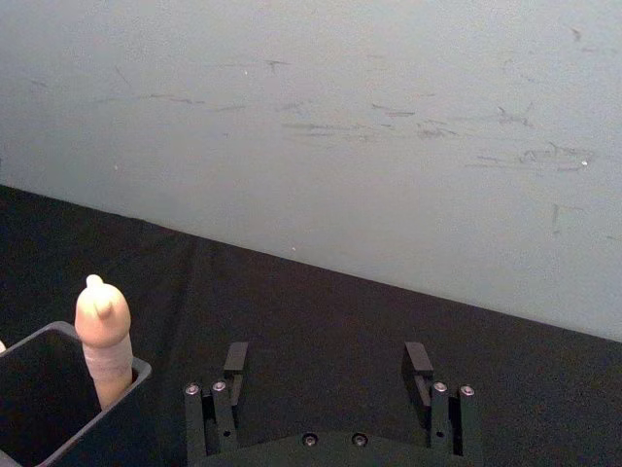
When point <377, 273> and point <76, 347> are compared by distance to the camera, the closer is point <76, 347>.
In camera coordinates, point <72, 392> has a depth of 18.3 centimetres.
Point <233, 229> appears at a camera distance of 49.2 centimetres.
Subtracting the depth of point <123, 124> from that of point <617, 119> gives -23.0 centimetres.
